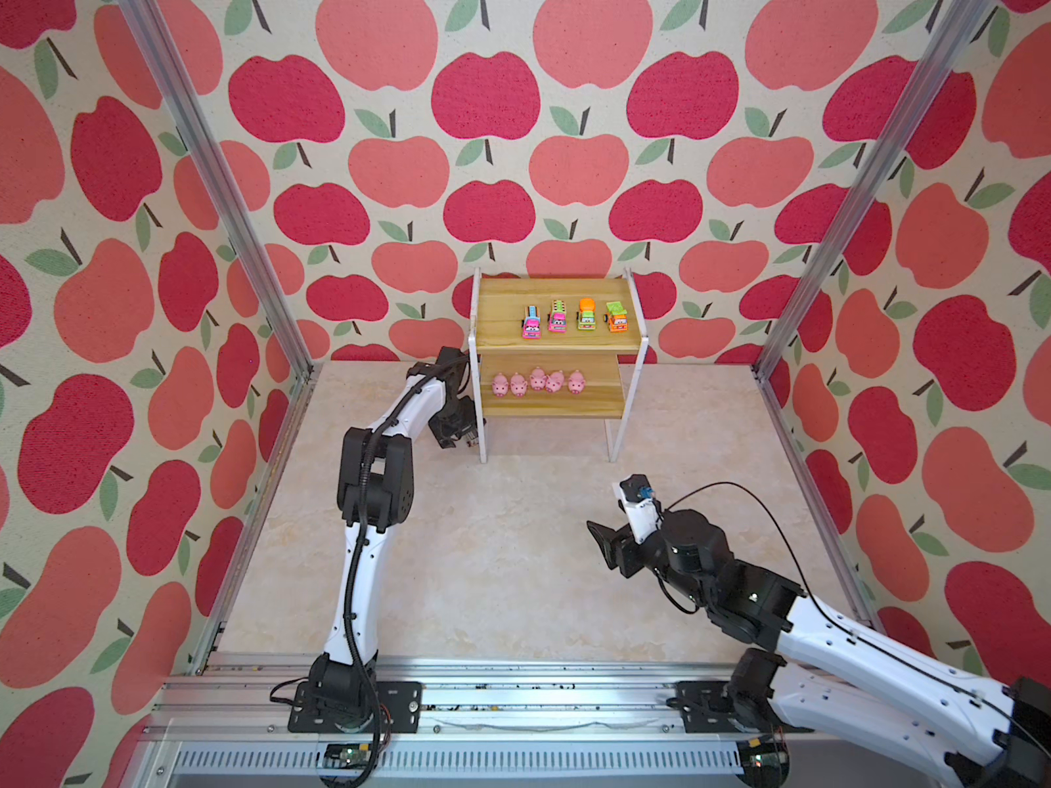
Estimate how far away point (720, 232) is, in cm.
100.1
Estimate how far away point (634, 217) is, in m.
0.99
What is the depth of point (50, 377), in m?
0.57
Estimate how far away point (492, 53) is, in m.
0.78
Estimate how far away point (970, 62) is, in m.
0.71
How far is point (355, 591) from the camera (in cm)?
65.7
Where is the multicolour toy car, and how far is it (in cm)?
(616, 316), 80.8 cm
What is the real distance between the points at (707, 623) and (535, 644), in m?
0.30
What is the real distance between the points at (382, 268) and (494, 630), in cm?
77.5
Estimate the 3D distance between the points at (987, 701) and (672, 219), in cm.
86.1
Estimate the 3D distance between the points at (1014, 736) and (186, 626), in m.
1.09
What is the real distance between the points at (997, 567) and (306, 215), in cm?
127.5
